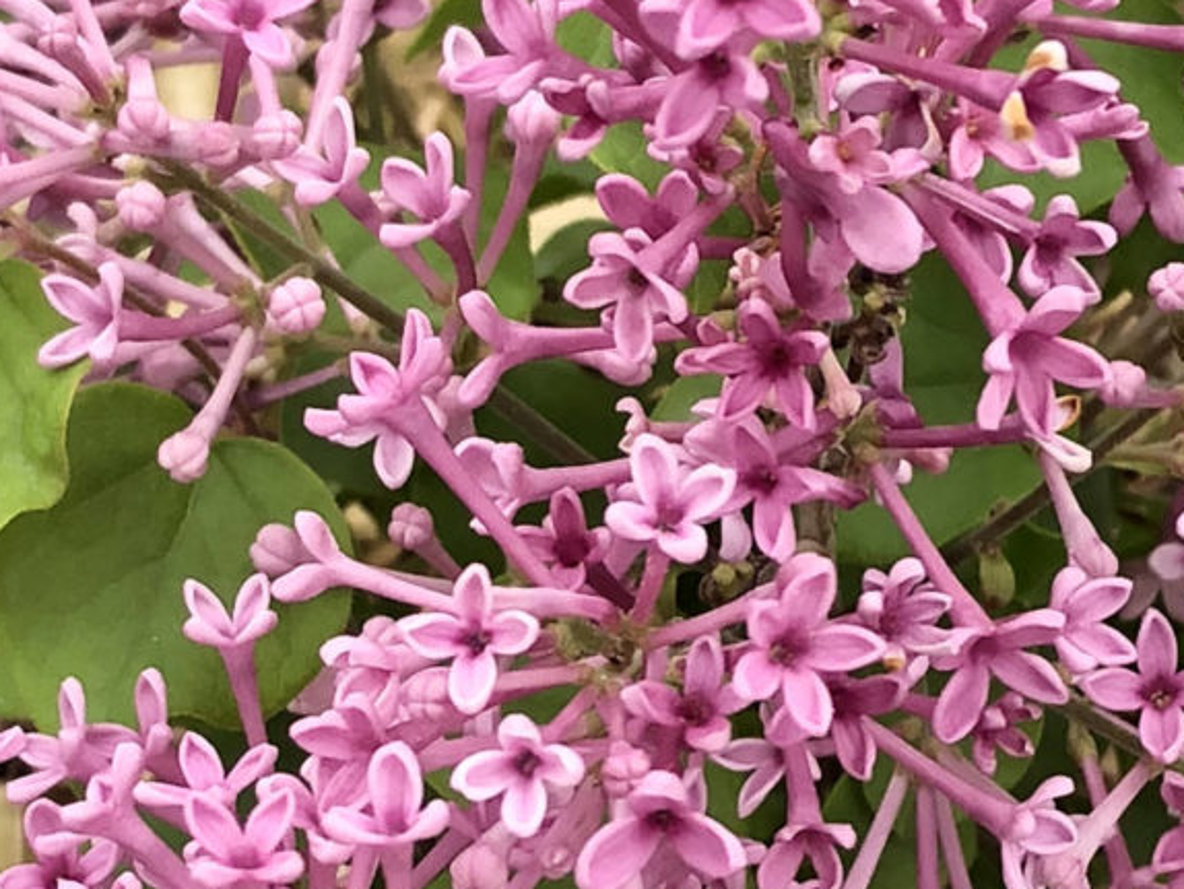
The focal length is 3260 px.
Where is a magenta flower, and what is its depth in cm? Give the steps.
Position in the image: (799, 644)
Edge pixels: (795, 731), (805, 555)
Size in the image = sqrt((805 - 795)^2 + (731 - 555)^2) = 176 px
True size: about 1.3 cm
Depth = focal length * true size / size in the image = 3260 * 1.3 / 176 = 24.1 cm
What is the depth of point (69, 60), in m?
0.255
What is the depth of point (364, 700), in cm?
23.6
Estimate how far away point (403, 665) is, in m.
0.238
